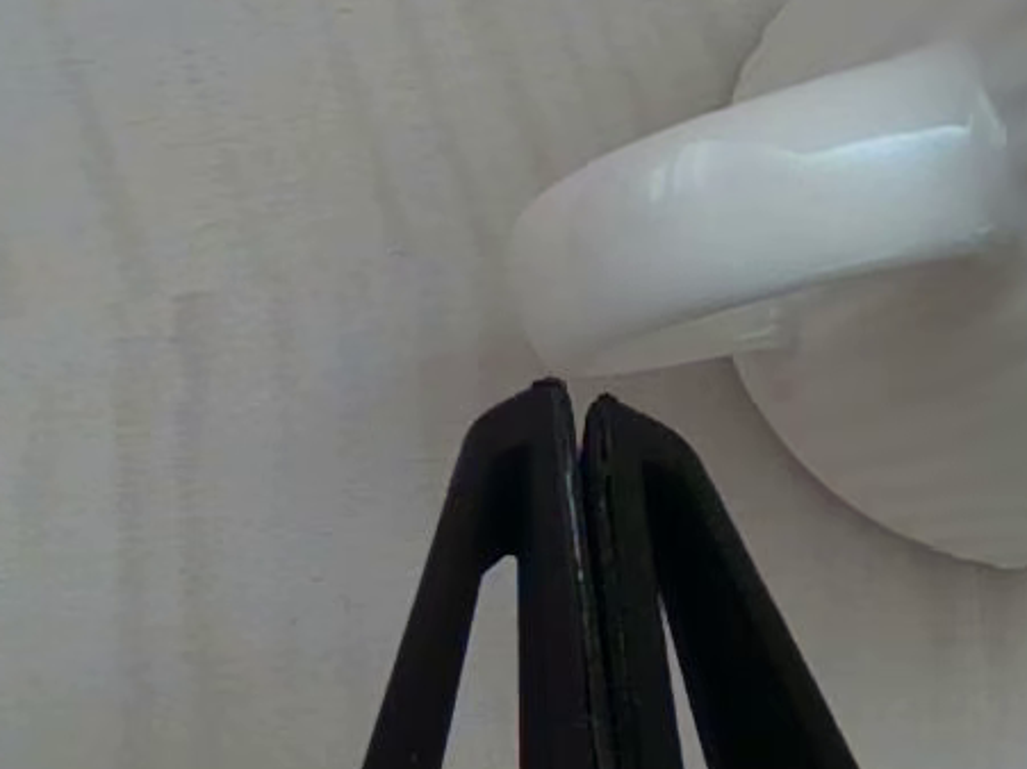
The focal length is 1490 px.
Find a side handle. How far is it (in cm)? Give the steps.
Location: (759, 210)
Opposite edges: (720, 108), (792, 297)
Size in pixels = sqrt((792 - 720)^2 + (297 - 108)^2) = 202 px
Real size: about 1.7 cm
Distance = focal length * real size / size in pixels = 1490 * 1.7 / 202 = 12.5 cm
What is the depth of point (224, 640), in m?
0.192
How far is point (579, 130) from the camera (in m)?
0.206
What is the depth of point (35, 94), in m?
0.195
